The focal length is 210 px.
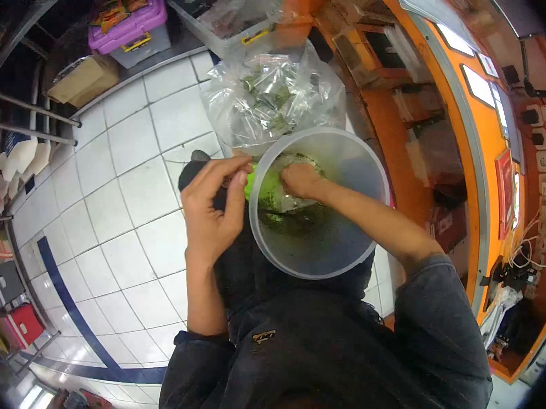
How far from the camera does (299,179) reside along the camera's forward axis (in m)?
0.436

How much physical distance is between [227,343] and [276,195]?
0.374 m

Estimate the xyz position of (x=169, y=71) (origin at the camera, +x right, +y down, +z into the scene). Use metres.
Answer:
(-0.583, -0.756, 0.911)

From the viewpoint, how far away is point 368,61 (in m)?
0.612

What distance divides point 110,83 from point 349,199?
126.7 centimetres

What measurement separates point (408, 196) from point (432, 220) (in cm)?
21.0

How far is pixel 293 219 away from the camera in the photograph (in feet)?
1.818

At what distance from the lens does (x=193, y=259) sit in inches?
9.98

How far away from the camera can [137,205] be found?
0.906m

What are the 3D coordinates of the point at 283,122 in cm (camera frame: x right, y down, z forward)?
(2.6, -18.5, 45.2)

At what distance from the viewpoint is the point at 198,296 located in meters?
0.277

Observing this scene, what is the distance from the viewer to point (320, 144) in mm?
550

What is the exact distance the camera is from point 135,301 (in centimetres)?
93.2

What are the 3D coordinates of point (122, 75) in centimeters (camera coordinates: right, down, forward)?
(-83.5, -72.1, 77.7)

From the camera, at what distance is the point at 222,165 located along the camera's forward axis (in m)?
0.217
